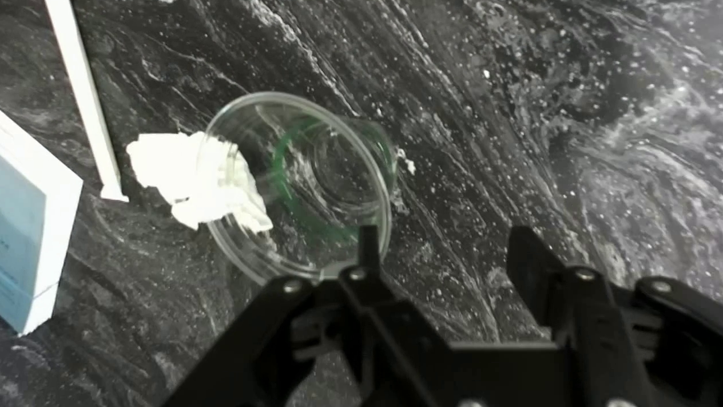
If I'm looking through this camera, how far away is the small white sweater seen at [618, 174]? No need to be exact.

I can't spot any small white sweater.

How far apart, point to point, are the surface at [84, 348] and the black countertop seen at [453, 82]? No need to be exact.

The distance is about 49 cm.

